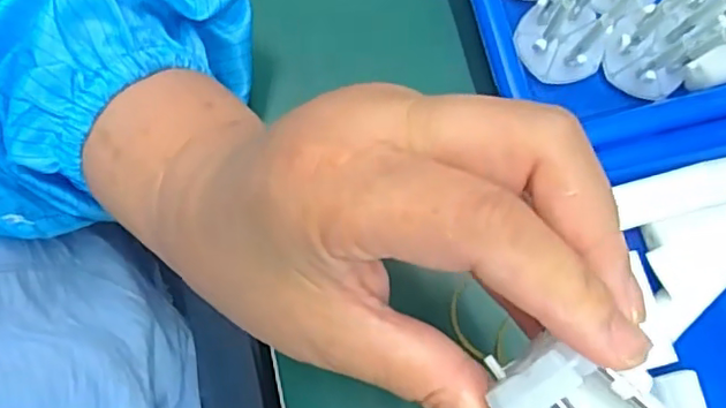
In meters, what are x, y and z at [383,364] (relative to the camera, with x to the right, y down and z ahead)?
(0.005, 0.041, 0.172)

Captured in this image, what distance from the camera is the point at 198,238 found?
19.0cm

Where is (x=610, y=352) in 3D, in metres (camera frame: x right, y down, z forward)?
(0.052, 0.031, 0.142)

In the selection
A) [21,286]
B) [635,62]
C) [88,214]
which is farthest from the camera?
[635,62]

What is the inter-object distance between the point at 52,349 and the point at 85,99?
0.268ft

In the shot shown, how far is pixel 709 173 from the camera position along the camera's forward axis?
0.923ft

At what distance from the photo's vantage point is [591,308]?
0.460ft

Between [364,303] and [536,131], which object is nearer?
[536,131]

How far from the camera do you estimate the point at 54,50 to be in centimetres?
22.2

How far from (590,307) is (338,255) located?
0.055m

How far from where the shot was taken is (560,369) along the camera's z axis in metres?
0.148

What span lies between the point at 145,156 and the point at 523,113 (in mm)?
123

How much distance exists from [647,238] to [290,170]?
18.5 cm

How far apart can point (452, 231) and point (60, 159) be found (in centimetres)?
15.5

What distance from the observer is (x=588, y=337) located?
5.54 inches

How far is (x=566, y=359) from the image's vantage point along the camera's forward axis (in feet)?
0.487

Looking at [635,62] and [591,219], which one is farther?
[635,62]

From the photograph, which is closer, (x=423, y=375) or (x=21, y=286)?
(x=423, y=375)

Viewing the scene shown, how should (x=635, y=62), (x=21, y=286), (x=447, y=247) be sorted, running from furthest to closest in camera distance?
(x=635, y=62)
(x=21, y=286)
(x=447, y=247)

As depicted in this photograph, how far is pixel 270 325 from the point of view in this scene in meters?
0.180

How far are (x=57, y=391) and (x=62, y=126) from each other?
0.088 m

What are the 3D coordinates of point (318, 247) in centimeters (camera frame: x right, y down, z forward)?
(-1.0, 1.0, 15.4)

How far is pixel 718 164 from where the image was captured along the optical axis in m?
0.282
